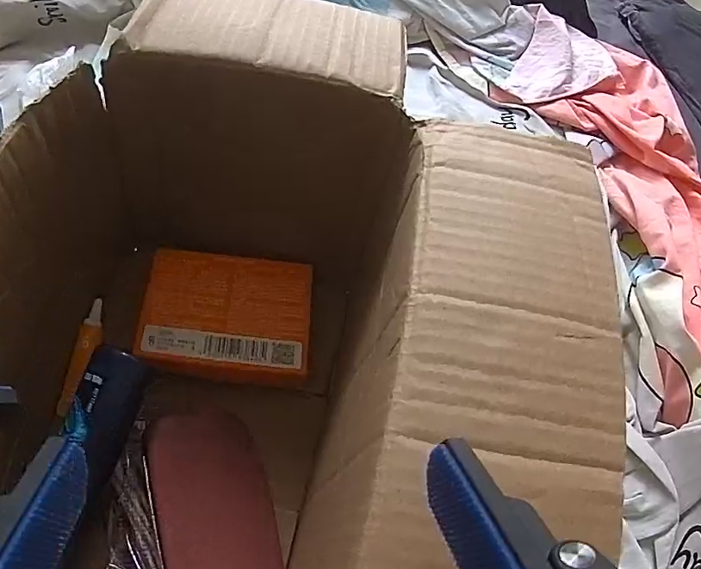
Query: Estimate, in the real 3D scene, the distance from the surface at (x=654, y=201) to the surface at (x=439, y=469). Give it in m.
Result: approximately 0.410 m
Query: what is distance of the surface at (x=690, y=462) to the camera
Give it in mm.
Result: approximately 299 mm
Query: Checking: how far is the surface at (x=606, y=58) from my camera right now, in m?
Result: approximately 0.555 m
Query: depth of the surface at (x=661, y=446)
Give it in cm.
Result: approximately 31.9 cm
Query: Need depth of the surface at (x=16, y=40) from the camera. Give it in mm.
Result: approximately 463 mm
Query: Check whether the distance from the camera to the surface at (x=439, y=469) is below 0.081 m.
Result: nope
